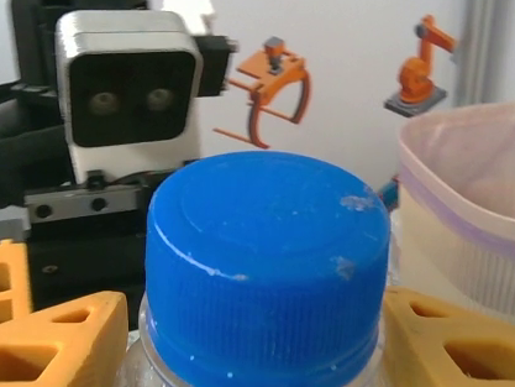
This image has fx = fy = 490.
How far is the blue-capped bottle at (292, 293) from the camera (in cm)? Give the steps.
True span ≈ 3.4 cm
Endpoints: (146, 293), (383, 293)
Span in the image = 383 − 146 = 237 px
Depth = focal length × true span ÷ span in the image = 490 × 3.4 ÷ 237 = 7.0 cm
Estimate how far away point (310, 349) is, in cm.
6.4
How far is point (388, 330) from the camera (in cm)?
7.9
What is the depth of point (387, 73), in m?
0.83
